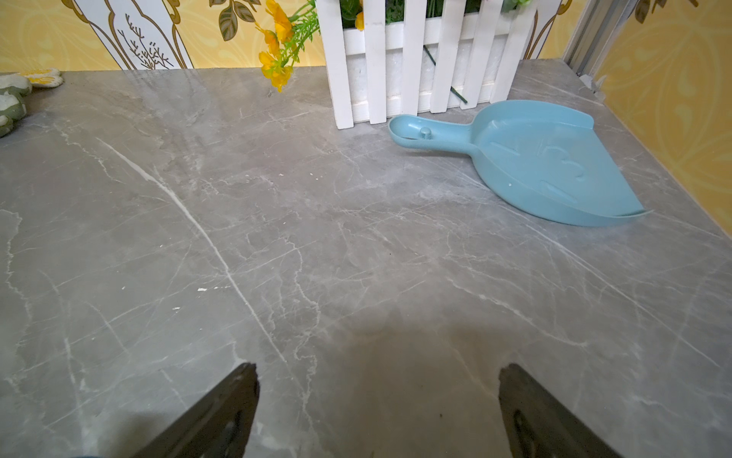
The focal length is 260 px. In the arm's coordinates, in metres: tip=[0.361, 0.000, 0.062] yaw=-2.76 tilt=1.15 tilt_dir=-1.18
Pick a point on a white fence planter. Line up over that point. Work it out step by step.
White fence planter: pixel (384, 78)
Spot straight below the gripper: (377, 402)
Offset right in the picture: about 0.008 m
Offset up in the picture: about 0.251 m
Picture right, in the arm's axes = (cos(yaw), sin(yaw)) = (cos(-2.76), sin(-2.76)) = (-0.928, -0.372)
Picture up, in the arm's axes = (-sin(yaw), cos(yaw)) = (0.372, -0.928)
Move = offset right * picture right + offset up * picture up = 0.008 * (-0.928, -0.372) + 0.251 * (0.372, -0.928) = (0.086, -0.236) m
Goal = tip + move = (0.361, 0.000) + (0.086, -0.236) = (0.447, -0.236) m
Length of the move = sqrt(0.086^2 + (-0.236)^2) = 0.251 m
Lined up to begin with (within 0.02 m)? 0.251 >= 0.02, so no
